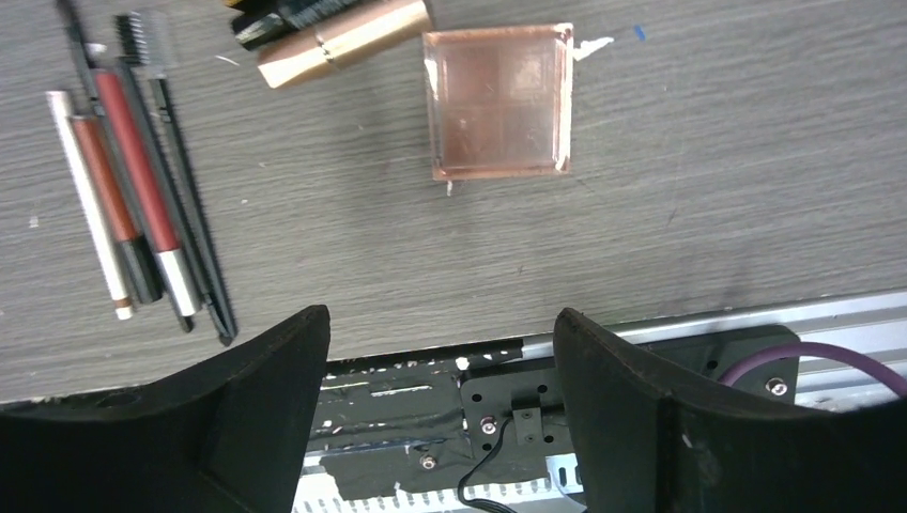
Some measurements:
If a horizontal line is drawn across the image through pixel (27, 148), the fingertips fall below it.
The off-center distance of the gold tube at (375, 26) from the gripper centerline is 1.1 inches to the left.
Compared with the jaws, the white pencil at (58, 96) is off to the left.
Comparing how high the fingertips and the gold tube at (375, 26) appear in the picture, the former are lower.
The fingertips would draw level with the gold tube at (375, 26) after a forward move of 4.8 inches.
